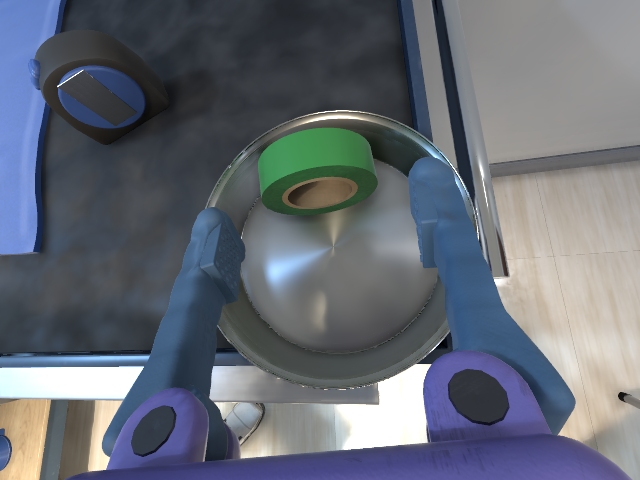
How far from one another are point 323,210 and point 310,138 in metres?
0.058

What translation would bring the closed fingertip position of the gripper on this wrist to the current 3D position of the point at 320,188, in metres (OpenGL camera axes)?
(0.000, 0.018, -0.041)

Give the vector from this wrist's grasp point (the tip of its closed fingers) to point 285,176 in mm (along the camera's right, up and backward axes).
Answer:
(-15, 15, 4)

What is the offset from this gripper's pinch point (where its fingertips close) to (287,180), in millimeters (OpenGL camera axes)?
(-15, 14, 0)

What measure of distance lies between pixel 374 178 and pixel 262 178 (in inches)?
2.20

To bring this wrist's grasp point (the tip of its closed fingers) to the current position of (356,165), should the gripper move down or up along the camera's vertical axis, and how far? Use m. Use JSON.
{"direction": "up", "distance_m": 0.021}

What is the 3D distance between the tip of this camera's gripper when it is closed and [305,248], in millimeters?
56

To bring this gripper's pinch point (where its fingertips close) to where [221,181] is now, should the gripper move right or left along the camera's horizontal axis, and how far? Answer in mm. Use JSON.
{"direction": "left", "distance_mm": 59}

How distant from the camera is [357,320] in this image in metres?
0.171

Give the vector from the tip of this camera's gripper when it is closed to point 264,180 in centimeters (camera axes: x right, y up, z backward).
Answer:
(-2.7, 1.6, -0.6)

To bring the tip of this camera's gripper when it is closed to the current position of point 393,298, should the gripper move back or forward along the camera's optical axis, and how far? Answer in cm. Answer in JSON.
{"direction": "forward", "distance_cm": 3.4}

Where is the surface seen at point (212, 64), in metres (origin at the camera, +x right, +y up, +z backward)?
(-0.093, 0.151, -0.251)

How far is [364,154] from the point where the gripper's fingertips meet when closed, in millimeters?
35

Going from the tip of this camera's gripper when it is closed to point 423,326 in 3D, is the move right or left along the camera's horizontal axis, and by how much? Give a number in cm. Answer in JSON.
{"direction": "right", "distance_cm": 5.4}

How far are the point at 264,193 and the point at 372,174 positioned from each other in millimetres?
54

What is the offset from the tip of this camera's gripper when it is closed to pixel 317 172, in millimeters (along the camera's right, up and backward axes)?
(-1, 17, 3)

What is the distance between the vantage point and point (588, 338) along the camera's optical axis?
0.948 m

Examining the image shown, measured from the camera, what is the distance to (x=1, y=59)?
0.307 meters

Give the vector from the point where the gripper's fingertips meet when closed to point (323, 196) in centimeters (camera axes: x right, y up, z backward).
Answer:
(0.2, 1.3, -4.0)

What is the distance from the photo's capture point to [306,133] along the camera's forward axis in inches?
5.16
